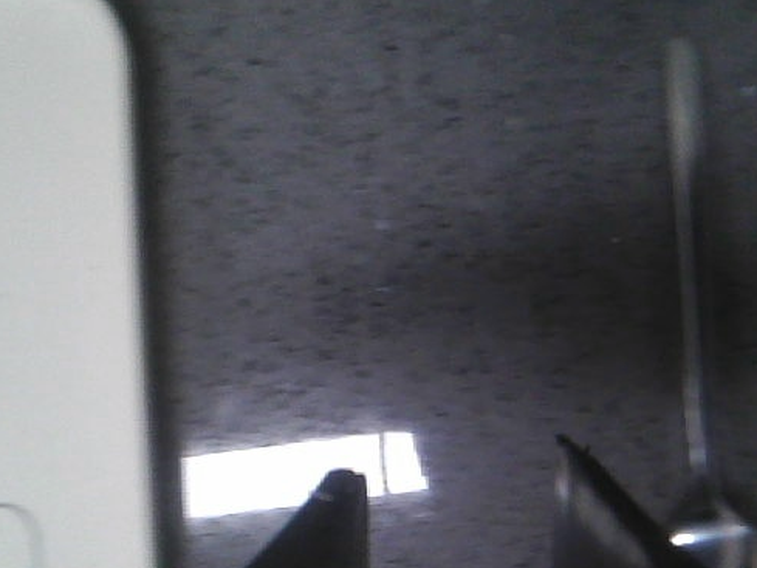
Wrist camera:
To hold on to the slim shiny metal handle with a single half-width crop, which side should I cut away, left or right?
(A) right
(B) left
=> B
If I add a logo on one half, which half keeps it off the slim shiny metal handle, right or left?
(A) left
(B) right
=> A
